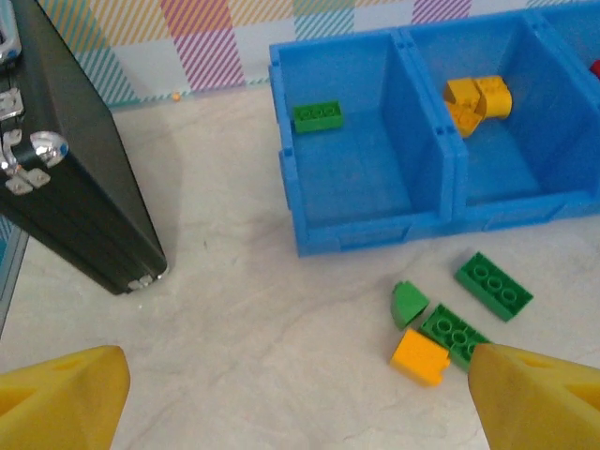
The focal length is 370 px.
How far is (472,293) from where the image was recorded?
0.366m

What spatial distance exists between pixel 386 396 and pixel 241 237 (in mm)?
224

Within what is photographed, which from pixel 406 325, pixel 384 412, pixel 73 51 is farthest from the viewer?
pixel 73 51

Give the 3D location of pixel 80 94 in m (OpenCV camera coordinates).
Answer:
(-0.217, -0.134, 0.369)

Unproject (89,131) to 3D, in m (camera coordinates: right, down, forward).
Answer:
(-0.186, -0.086, 0.330)

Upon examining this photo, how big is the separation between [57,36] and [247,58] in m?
0.254

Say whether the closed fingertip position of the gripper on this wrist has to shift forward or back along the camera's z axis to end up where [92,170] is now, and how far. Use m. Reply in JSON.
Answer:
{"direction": "forward", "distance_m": 0.180}

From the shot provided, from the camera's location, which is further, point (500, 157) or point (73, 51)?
point (73, 51)

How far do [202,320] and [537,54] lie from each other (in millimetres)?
470

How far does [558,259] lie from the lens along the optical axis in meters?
0.383

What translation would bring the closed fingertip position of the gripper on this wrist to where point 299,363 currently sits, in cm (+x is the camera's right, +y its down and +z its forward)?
(0.4, 9.6, 25.8)

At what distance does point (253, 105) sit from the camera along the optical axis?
0.544 meters

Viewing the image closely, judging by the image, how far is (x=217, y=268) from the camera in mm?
410

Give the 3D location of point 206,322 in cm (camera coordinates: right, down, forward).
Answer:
(-9.1, 10.0, 37.9)

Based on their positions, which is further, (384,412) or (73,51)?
(73,51)

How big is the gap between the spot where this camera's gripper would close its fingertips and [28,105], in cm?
26.1

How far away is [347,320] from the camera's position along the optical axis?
36.9 cm

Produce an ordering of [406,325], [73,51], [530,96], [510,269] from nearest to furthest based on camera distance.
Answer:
[406,325] < [510,269] < [530,96] < [73,51]

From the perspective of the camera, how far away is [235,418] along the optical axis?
330 mm

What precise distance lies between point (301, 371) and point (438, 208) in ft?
0.668

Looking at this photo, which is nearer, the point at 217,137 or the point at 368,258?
the point at 368,258

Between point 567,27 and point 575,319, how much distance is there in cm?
34.8

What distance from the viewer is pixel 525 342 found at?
344mm

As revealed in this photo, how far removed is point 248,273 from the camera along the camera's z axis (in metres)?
0.404

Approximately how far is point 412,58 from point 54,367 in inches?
16.73

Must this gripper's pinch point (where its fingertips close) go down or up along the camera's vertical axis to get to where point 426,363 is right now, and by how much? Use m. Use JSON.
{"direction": "down", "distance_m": 0.082}

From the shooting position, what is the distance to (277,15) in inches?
20.22
